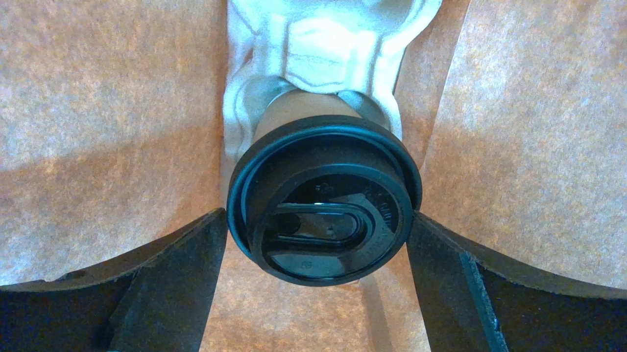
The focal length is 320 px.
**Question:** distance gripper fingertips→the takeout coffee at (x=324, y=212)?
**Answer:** 0.8 inches

